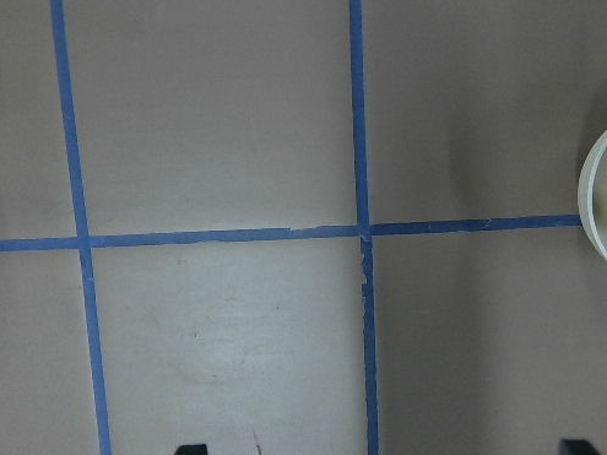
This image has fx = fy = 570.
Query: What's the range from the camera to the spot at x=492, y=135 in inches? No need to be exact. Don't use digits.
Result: eighteen inches
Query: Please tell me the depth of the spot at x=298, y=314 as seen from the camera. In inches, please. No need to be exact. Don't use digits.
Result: nineteen inches
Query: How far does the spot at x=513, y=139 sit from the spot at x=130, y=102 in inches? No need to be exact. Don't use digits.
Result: twelve inches
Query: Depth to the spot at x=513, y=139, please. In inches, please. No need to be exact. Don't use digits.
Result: eighteen inches
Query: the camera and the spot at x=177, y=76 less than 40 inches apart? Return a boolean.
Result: true
